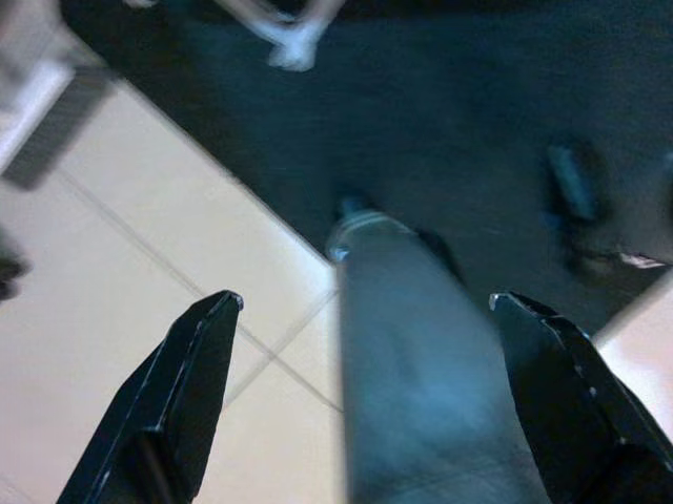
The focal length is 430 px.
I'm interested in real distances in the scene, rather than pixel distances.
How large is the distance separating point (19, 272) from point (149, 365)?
0.88 meters

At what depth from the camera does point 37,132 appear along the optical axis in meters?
0.71

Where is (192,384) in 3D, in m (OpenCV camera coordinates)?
(-0.027, 0.024, 0.077)

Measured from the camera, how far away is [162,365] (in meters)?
0.08

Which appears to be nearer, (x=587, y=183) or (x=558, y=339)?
(x=558, y=339)

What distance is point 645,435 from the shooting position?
0.07 meters

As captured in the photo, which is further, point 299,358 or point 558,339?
point 299,358

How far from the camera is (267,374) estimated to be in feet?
2.40

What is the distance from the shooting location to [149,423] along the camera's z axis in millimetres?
66

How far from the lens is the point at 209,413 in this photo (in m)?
0.09

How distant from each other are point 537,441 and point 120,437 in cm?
7.9

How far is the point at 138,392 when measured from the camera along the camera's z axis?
0.238 feet

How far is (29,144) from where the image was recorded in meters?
0.72

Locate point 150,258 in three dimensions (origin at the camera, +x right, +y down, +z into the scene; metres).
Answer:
(-0.328, 0.013, 0.732)

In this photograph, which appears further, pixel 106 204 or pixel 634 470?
pixel 106 204

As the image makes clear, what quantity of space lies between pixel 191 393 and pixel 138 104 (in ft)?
2.35

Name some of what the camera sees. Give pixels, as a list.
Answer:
- blurred grey robot leg (415, 358)
